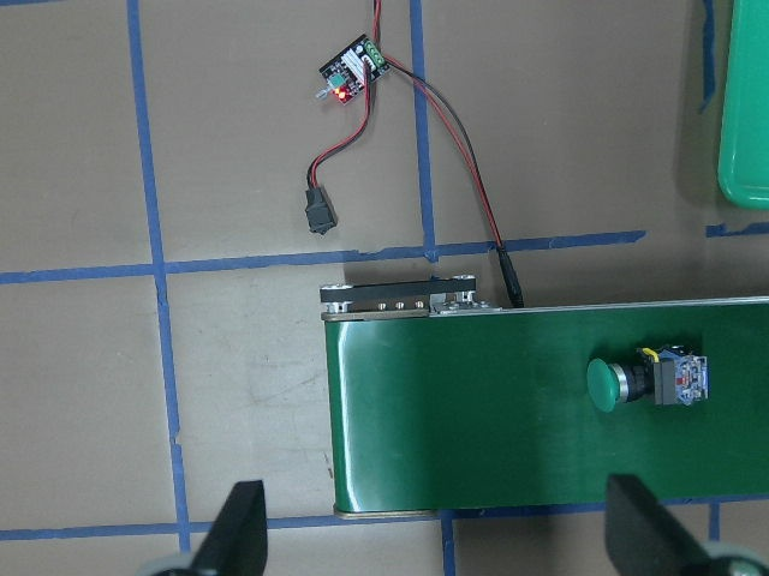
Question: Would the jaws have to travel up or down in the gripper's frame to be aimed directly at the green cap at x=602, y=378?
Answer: Down.

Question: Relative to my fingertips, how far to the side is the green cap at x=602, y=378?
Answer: Right by 142 mm.

